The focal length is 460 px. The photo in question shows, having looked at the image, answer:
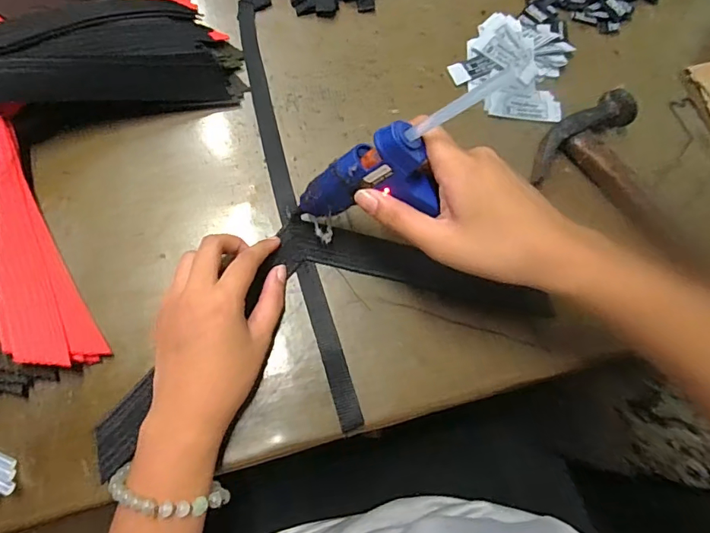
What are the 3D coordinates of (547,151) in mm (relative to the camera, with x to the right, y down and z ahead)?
(156, -97, 399)

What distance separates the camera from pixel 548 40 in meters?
0.434

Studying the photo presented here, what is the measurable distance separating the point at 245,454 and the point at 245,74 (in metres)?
0.307

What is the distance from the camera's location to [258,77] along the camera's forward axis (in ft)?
1.291

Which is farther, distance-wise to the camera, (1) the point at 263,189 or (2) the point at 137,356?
(1) the point at 263,189

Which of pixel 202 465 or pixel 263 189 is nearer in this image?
pixel 202 465

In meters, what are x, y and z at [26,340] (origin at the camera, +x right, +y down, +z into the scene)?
(-0.219, 0.049, 0.288)

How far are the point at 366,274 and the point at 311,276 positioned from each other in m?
0.044

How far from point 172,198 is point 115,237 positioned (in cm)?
5.4

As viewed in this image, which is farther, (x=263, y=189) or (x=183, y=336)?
(x=263, y=189)

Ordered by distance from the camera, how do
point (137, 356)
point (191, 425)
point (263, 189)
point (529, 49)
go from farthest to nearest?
point (529, 49) > point (263, 189) > point (137, 356) > point (191, 425)

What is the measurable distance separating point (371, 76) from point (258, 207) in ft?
0.541

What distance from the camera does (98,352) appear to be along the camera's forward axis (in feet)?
1.011

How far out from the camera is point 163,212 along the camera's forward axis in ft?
1.155

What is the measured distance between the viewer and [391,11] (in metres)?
0.437

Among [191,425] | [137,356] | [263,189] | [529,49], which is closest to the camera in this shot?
[191,425]

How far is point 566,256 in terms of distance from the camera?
27.1cm

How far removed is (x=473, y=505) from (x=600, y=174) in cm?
29.7

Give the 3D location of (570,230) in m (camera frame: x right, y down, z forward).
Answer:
(0.118, -0.022, 0.275)

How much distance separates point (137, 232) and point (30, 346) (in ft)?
0.352

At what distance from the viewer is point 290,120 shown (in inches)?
15.29

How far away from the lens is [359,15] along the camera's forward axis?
429 mm

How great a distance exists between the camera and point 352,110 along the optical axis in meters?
0.401
